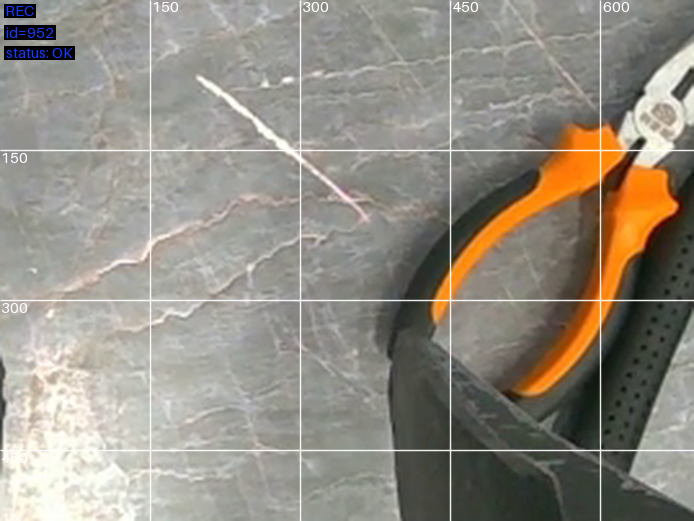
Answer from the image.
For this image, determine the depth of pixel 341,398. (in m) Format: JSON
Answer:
{"estimate_m": 0.346}
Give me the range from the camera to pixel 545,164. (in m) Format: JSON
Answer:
{"estimate_m": 0.342}
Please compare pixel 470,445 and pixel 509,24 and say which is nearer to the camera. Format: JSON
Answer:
{"estimate": "pixel 470,445"}
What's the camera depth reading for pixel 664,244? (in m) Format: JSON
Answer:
{"estimate_m": 0.343}
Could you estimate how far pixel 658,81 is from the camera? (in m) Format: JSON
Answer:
{"estimate_m": 0.345}
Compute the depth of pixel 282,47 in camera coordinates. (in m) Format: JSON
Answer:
{"estimate_m": 0.351}
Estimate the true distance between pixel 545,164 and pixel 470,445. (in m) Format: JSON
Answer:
{"estimate_m": 0.243}
